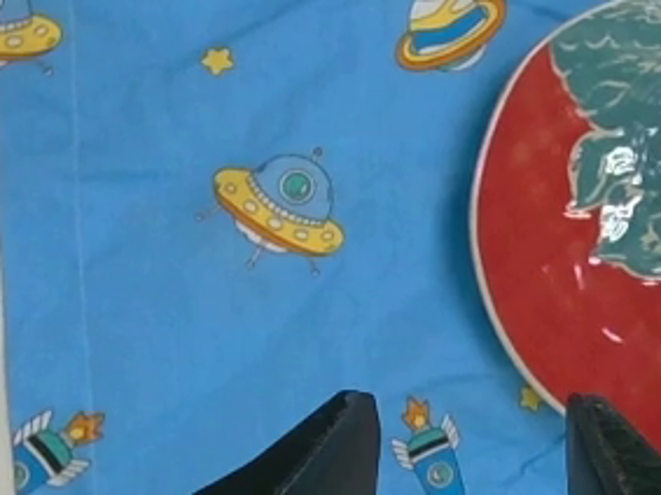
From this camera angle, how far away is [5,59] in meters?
0.379

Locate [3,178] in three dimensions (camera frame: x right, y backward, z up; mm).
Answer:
(-121, -373, 25)

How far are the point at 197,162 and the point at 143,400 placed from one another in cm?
9.6

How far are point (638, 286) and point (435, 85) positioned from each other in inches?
5.00

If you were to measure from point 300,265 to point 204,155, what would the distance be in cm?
5.7

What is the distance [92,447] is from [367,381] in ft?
0.357

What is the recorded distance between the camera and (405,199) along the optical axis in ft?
1.287

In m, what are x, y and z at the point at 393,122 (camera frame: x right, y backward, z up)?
(0.028, -0.395, 0.053)

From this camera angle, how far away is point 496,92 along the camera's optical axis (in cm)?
40.2

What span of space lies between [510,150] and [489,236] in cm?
3.9

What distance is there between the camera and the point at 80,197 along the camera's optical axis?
1.235ft

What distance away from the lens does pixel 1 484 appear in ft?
1.185

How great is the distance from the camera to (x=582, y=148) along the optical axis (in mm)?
400

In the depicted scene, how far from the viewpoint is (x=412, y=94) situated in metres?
0.398

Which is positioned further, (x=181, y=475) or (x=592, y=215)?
(x=592, y=215)

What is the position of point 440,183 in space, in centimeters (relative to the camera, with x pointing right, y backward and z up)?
(4.8, -39.4, 2.8)

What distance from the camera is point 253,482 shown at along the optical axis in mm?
105

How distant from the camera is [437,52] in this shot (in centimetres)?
40.1
